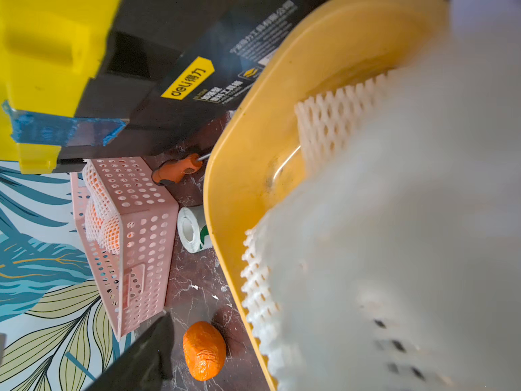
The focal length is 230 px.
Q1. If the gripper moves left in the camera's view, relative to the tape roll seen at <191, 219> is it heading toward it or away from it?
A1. toward it

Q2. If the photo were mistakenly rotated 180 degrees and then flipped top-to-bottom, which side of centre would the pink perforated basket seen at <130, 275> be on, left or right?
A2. right

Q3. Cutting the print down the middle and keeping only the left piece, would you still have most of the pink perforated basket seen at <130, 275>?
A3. yes

